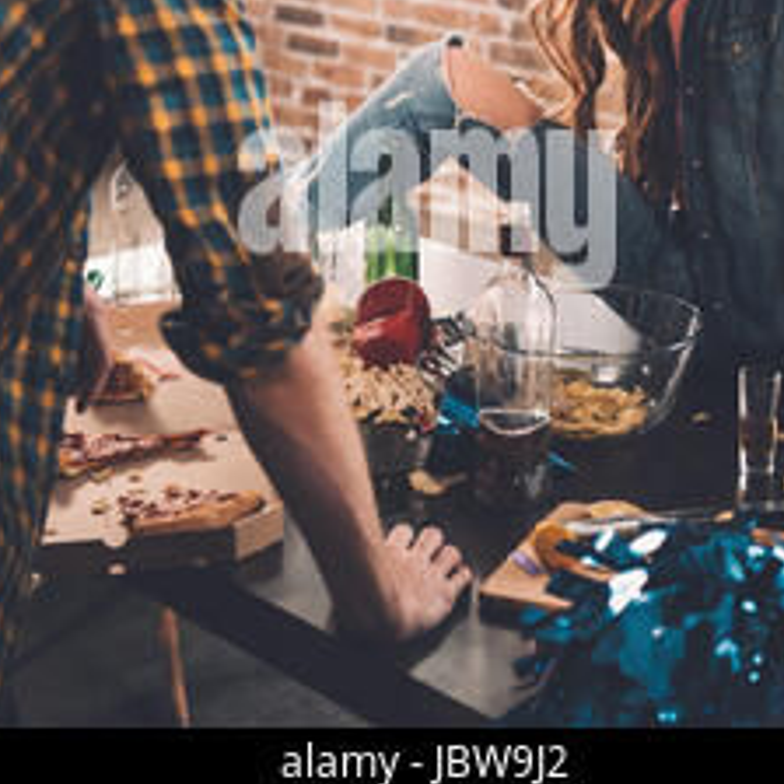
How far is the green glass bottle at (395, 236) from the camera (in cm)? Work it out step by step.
Endpoints: (388, 199), (388, 278)
True size ≈ 9.6 cm
Size in the image = 278 - 199 = 79 px
Focal length ≈ 1550 px
Distance from the camera = focal length × true size / size in the image = 1550 × 9.6 / 79 = 188.4 cm
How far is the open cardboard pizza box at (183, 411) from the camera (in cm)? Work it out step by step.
Endpoints: (155, 302), (155, 570)
True size ≈ 22.0 cm
Size in the image = 570 - 302 = 268 px
Distance from the camera = focal length × true size / size in the image = 1550 × 22.0 / 268 = 127.2 cm
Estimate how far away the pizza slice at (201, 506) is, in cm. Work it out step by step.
Endpoints: (117, 512), (268, 502)
True size ≈ 11.7 cm
Size in the image = √((268 - 117)² + (512 - 502)²) = 151 px
Distance from the camera = focal length × true size / size in the image = 1550 × 11.7 / 151 = 120.1 cm
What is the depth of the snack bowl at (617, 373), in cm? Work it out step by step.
Endpoints: (620, 285), (620, 440)
True size ≈ 14.3 cm
Size in the image = 440 - 285 = 155 px
Distance from the camera = focal length × true size / size in the image = 1550 × 14.3 / 155 = 143.0 cm
